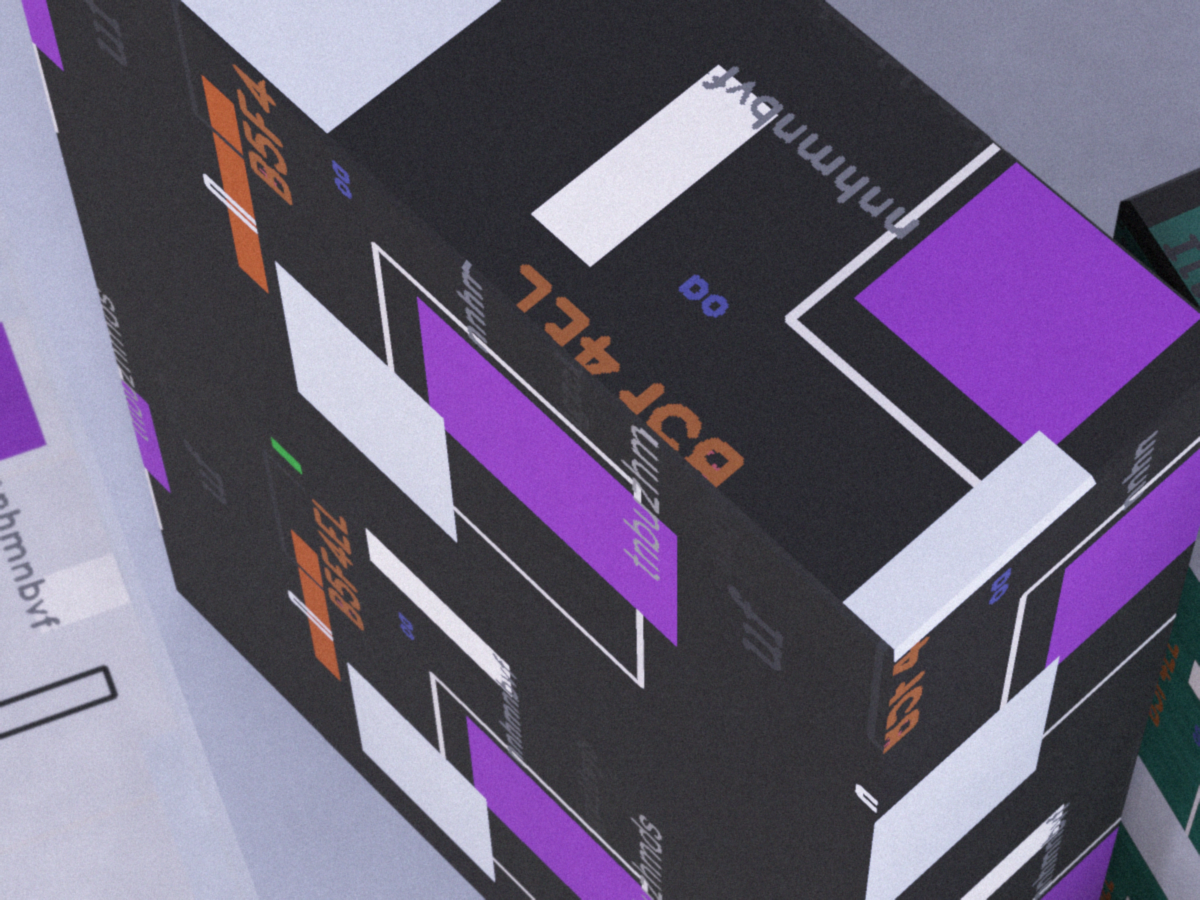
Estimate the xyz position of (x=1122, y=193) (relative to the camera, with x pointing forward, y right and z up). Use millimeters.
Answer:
(665, 95, 47)

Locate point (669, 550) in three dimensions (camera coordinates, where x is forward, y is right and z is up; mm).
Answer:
(421, 8, -12)

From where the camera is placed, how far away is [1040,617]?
420mm

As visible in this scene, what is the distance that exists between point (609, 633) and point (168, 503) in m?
0.15

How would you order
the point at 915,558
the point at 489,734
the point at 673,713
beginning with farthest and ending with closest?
the point at 489,734 > the point at 673,713 > the point at 915,558

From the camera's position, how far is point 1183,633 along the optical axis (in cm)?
47.4

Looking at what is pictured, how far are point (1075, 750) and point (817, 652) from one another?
3.19 inches

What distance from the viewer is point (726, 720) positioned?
445 mm

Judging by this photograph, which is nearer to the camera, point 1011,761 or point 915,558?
point 915,558

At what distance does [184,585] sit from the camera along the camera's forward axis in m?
0.62

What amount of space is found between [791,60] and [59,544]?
121.1cm

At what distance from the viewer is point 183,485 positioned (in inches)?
22.75

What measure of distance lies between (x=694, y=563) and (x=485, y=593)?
0.08 m

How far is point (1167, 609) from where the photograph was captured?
460 millimetres

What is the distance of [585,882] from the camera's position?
0.54 m

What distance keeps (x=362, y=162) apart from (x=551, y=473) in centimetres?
4.5

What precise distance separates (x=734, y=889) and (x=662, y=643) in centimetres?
5.6

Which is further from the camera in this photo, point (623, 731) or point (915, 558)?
point (623, 731)

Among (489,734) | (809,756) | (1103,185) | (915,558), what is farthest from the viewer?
(1103,185)

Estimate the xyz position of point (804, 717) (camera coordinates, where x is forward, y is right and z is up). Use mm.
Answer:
(422, 24, -31)

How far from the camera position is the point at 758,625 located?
415mm

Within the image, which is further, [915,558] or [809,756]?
[809,756]

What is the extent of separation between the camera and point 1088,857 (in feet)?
1.72
